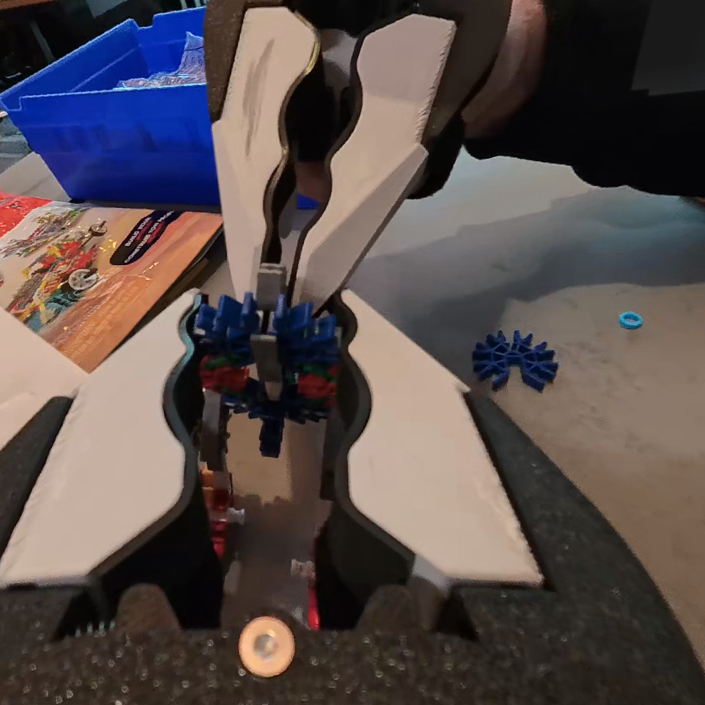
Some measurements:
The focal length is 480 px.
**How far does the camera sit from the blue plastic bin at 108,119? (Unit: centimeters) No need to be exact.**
34

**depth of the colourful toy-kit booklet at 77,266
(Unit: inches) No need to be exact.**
13

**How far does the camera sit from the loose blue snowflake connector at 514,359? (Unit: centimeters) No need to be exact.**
25

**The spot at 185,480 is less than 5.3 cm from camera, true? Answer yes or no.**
No.

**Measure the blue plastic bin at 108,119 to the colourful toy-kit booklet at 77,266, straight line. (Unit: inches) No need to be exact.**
5

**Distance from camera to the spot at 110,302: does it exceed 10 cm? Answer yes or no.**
Yes.

